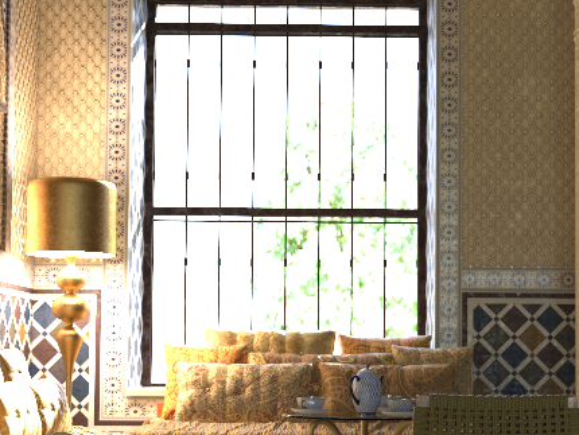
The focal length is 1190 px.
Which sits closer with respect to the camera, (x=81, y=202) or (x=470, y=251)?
(x=81, y=202)

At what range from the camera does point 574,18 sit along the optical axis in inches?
438

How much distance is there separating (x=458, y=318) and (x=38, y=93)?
437 cm

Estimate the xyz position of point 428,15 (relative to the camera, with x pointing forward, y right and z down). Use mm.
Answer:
(11912, 1384, -1992)

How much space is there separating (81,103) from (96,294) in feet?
5.79

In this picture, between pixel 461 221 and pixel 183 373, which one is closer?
pixel 183 373

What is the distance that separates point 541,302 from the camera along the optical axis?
10814 mm

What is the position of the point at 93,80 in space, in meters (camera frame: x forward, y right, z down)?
(11.15, -1.79, -1.25)

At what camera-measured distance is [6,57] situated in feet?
32.9

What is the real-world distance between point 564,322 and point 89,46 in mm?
5054

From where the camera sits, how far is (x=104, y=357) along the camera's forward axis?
10.9 metres

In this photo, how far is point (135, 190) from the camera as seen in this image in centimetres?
1137

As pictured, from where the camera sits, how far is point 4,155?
9968 millimetres

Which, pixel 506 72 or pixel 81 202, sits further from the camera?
pixel 506 72

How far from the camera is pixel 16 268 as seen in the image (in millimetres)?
10355

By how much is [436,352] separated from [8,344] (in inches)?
144

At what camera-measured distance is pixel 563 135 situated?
10998 mm

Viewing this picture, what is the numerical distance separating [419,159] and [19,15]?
160 inches

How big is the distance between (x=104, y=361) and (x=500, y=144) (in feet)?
13.6

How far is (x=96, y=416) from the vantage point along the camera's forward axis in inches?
425

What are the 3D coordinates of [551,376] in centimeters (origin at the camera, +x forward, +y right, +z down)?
(1074, 239, 145)
